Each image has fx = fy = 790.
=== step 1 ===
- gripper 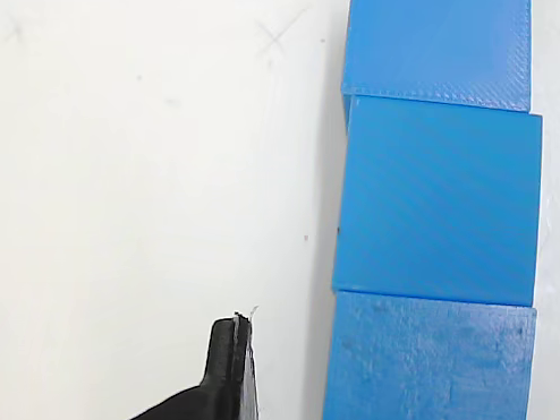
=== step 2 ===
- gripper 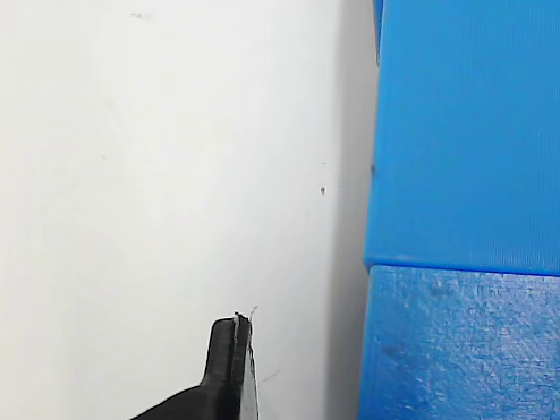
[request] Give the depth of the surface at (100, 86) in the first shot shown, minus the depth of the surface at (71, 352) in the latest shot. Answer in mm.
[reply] 98
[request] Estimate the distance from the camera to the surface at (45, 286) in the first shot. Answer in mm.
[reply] 256
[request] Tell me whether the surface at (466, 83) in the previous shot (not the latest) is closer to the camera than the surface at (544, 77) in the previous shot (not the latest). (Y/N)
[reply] Y
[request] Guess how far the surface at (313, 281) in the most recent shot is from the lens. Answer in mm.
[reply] 167
